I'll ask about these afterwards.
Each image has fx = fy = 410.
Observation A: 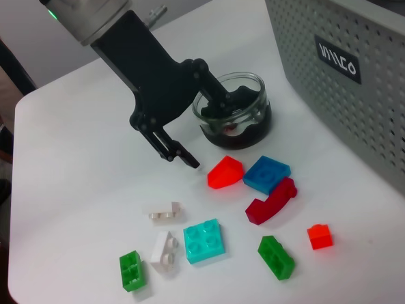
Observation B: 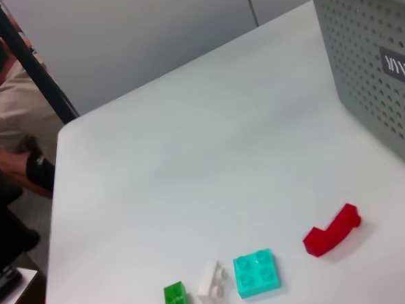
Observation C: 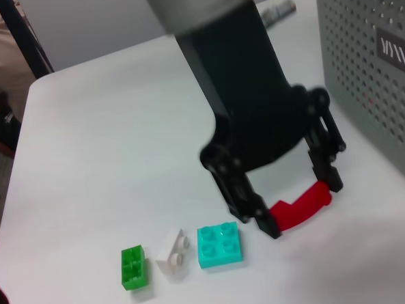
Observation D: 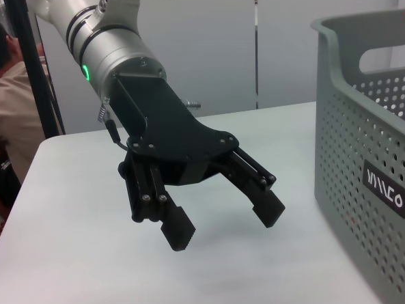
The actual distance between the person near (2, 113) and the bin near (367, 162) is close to one hundred twenty-three centimetres.
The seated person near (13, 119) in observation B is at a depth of one hundred thirty-two centimetres.
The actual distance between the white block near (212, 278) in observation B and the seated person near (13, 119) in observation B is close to one hundred eighteen centimetres.
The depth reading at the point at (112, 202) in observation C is thirty-nine centimetres.
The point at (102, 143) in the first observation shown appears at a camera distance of fifty-three centimetres.
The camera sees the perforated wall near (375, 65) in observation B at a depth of thirty-two centimetres.
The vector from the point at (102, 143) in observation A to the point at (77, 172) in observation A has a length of five centimetres.
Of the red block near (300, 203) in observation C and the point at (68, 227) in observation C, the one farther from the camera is the point at (68, 227) in observation C.
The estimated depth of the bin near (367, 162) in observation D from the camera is thirty-two centimetres.
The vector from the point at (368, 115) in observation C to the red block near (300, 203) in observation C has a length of eleven centimetres.
